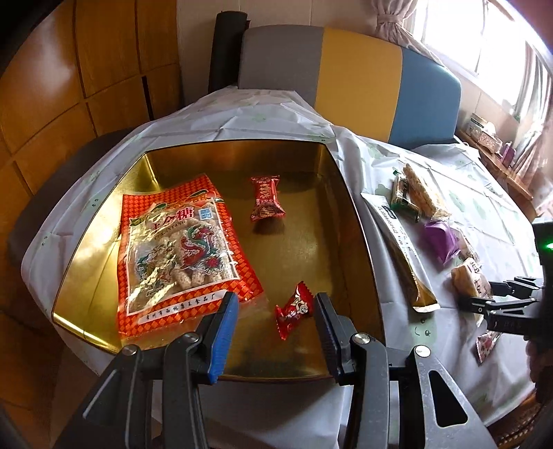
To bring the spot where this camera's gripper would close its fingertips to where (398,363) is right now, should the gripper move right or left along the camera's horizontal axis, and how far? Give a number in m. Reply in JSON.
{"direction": "right", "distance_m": 0.049}

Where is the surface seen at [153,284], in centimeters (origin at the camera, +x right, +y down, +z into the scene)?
(-11.4, 4.1, 17.3)

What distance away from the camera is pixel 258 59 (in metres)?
0.703

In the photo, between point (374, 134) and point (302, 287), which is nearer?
point (302, 287)

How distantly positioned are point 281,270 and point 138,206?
0.693 ft

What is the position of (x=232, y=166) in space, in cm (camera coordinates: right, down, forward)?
(-6.3, -11.0, 29.5)

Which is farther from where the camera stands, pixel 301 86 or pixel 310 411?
pixel 301 86

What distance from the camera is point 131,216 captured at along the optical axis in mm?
233

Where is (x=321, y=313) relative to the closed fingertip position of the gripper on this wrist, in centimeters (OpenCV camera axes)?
(2.3, 0.1, -3.2)

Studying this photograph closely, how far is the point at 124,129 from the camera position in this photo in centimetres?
51.1

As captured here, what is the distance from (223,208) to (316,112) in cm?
83.4

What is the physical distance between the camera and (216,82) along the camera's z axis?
2.776ft

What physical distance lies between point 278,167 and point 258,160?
0.031 metres

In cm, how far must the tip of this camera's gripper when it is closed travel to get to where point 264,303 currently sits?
4.9

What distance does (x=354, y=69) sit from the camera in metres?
0.649

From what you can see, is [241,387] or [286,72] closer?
[241,387]

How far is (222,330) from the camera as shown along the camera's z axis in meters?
0.087

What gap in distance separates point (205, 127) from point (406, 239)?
0.453 meters

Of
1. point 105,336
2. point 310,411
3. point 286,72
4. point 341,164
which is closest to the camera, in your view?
point 310,411

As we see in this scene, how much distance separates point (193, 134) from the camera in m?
0.396

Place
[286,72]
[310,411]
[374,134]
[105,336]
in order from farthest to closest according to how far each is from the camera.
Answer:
[374,134], [286,72], [105,336], [310,411]

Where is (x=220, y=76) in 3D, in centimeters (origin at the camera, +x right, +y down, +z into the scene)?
(-28.1, -84.1, 82.0)

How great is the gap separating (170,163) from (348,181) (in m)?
0.272

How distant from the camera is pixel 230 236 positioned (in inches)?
8.43

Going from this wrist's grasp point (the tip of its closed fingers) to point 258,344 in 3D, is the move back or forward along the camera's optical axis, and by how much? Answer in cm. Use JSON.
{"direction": "forward", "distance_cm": 2.4}

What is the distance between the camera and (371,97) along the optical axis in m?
0.715

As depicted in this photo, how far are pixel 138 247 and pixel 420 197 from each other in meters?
0.375
